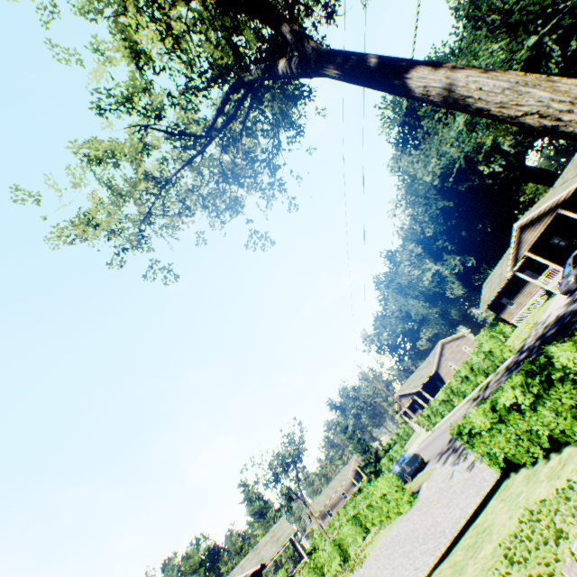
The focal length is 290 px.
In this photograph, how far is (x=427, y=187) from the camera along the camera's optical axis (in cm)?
4931

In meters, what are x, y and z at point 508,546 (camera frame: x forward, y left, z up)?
(6.24, -4.77, -5.59)

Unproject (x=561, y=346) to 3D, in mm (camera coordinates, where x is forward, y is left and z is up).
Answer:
(6457, -6104, -1301)

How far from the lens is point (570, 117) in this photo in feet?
10.9

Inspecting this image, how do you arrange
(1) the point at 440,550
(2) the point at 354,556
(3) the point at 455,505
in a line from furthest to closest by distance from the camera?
(2) the point at 354,556 > (3) the point at 455,505 > (1) the point at 440,550

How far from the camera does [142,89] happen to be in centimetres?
905

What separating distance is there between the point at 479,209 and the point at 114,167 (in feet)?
171

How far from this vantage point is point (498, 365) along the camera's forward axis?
28812mm

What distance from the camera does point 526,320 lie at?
36156mm

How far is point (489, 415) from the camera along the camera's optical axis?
339 inches

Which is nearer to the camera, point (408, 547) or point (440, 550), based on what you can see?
point (440, 550)

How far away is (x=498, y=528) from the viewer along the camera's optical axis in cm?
729

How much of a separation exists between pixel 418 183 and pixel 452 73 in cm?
5223

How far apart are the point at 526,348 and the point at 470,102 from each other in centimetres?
2453

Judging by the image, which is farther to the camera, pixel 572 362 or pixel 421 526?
pixel 421 526

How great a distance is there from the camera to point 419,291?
75.4 metres

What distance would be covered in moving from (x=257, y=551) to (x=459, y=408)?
28.8 m

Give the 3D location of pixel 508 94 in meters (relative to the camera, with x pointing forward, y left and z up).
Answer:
(3.68, -2.80, 2.48)

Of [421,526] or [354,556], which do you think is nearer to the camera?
[421,526]

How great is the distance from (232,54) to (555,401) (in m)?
15.4

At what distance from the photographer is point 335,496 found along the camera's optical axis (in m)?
66.4

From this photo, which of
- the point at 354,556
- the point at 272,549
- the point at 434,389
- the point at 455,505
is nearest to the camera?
the point at 455,505

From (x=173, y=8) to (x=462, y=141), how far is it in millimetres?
51612
